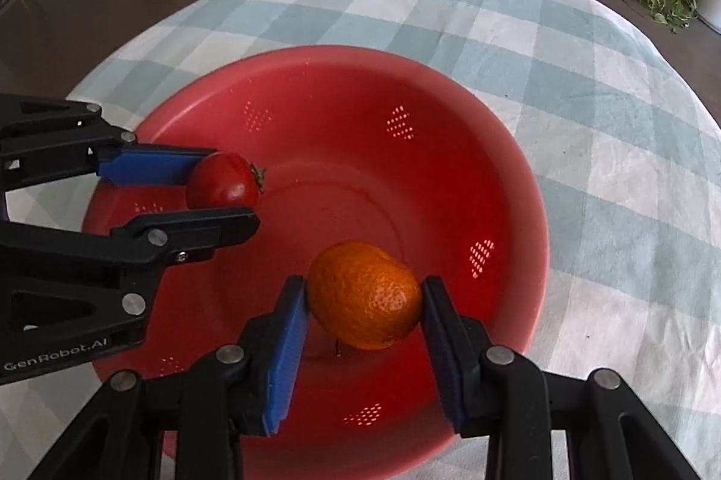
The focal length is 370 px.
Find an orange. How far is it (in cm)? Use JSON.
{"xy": [366, 297], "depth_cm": 10.6}
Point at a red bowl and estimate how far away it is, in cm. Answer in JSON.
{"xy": [376, 148], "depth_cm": 19.5}
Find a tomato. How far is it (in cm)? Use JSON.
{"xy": [222, 178], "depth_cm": 14.3}
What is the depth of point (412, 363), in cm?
13.3
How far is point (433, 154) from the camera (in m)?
0.176
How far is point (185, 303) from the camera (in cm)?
15.8
